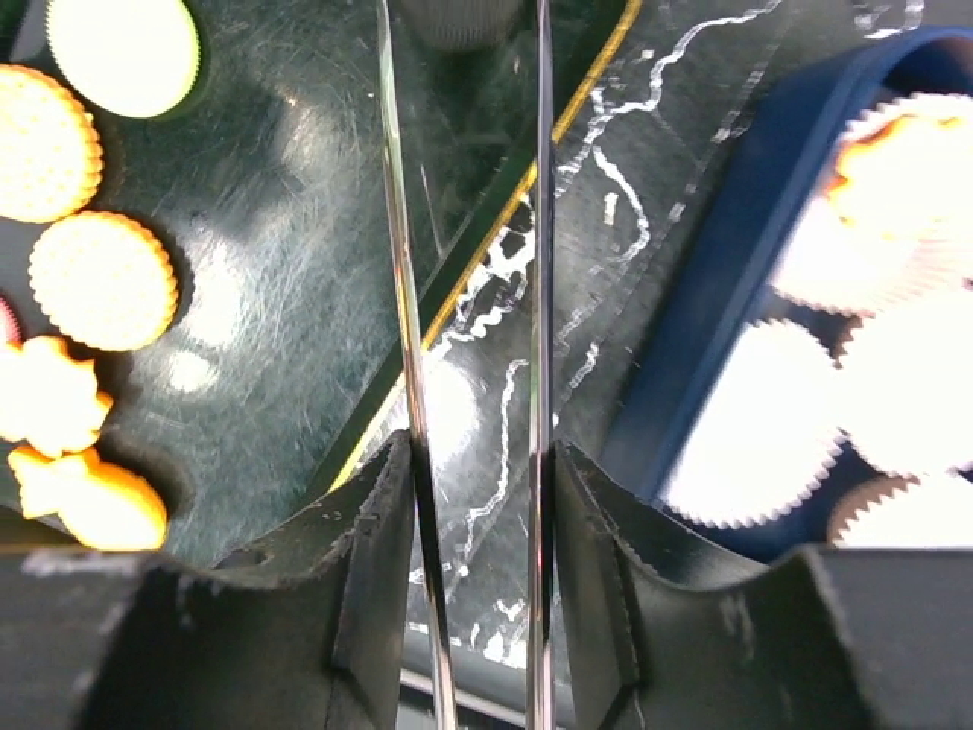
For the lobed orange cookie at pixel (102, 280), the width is 4.8 cm.
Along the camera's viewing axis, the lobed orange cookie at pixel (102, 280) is 20.5 cm out.
